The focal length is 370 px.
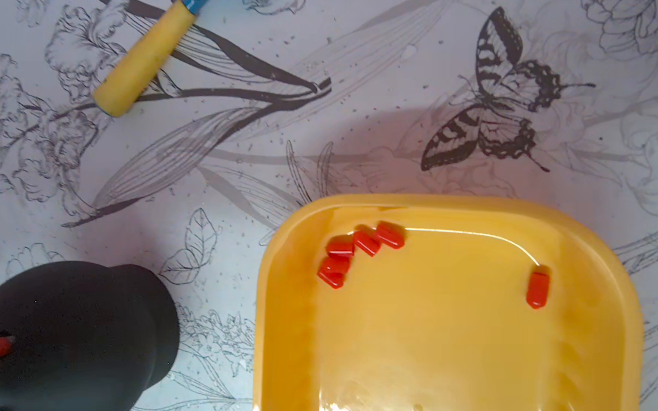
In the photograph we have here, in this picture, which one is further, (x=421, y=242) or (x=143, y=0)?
(x=143, y=0)

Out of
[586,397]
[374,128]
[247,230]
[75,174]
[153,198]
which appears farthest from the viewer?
[75,174]

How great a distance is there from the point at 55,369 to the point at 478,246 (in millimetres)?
255

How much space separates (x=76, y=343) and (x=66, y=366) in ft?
0.04

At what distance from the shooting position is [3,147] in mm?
351

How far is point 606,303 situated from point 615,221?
0.07 metres

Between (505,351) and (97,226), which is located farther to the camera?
(97,226)

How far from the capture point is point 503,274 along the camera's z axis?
223 millimetres

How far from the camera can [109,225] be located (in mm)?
312

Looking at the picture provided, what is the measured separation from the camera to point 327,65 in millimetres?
257

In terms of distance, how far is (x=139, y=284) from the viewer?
10.76 inches

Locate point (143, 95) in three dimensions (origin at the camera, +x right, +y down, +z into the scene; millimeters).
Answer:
(-153, -84, 301)

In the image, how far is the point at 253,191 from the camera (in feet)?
0.89

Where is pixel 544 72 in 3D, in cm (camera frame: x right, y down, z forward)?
(11.7, -6.7, 22.1)

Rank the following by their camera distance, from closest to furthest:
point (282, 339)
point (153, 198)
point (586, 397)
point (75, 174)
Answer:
point (586, 397) → point (282, 339) → point (153, 198) → point (75, 174)

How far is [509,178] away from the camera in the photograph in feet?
0.74

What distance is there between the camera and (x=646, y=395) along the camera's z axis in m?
0.21

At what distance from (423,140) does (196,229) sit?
0.581 feet

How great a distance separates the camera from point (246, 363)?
0.27 m

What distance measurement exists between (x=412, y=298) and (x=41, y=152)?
352mm

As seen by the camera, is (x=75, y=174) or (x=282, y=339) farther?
(x=75, y=174)

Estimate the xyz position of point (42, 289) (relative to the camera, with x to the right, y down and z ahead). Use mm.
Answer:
(-179, 49, 217)

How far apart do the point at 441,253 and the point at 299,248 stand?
8.7cm
